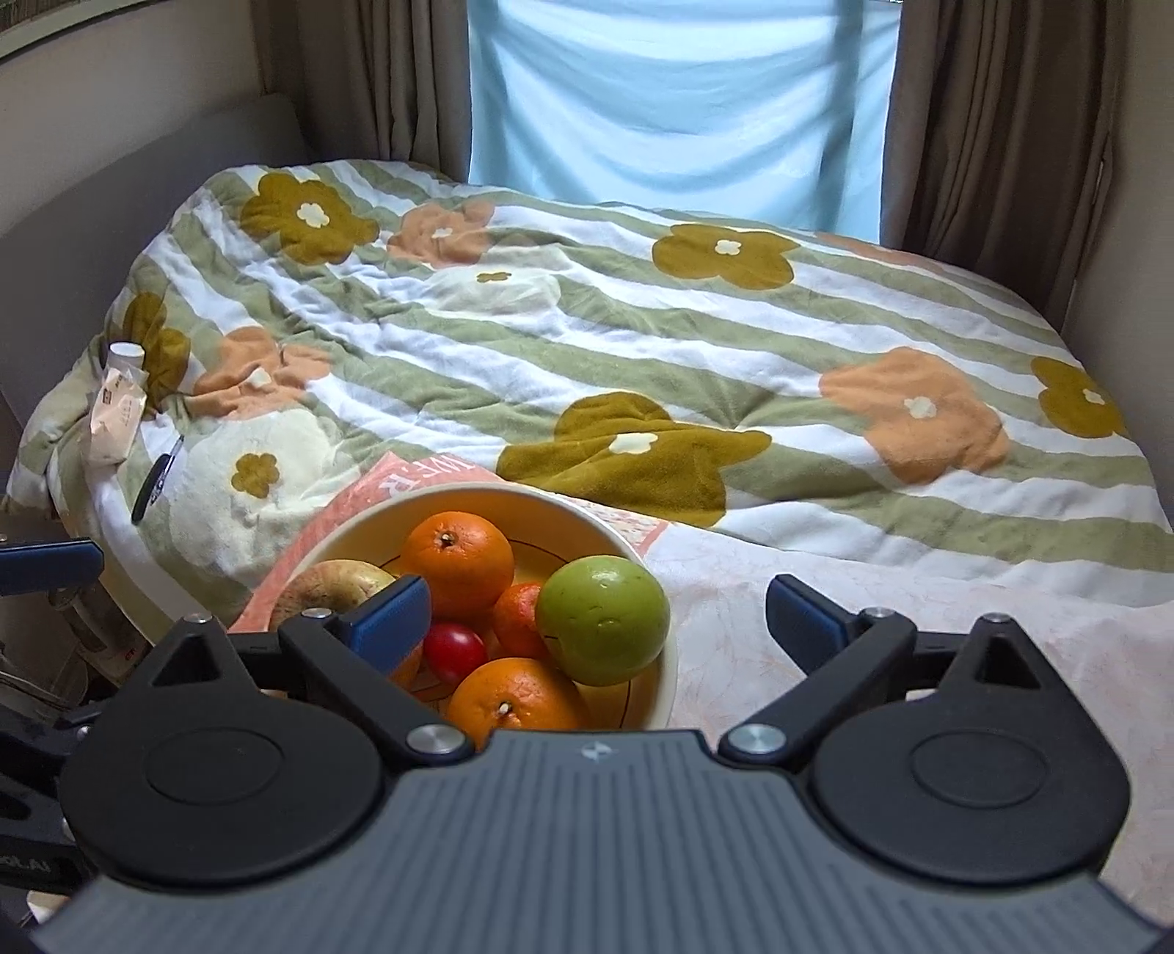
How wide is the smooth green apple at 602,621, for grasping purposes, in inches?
I'd put it at 2.1 in.

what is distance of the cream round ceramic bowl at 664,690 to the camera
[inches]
The cream round ceramic bowl at 664,690 sits about 8.3 in away.

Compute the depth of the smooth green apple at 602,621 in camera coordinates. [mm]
The smooth green apple at 602,621 sits about 200 mm away.

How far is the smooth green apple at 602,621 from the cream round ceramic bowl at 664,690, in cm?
It's about 4.4 cm.

